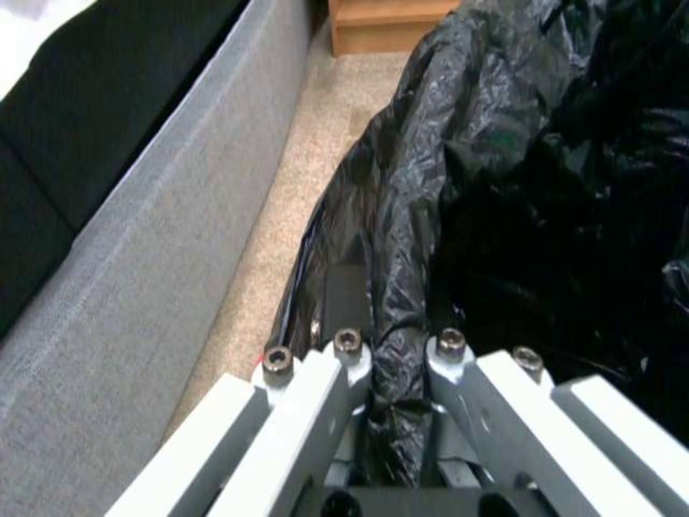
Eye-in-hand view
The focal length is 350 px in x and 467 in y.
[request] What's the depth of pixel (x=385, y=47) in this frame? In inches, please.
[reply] 34.2
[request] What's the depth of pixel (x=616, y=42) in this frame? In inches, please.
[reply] 6.0
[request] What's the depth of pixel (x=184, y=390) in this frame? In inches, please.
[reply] 17.1
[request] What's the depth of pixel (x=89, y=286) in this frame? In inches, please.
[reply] 11.9
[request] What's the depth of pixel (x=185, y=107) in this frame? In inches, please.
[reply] 17.5
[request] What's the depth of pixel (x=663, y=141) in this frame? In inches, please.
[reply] 6.7
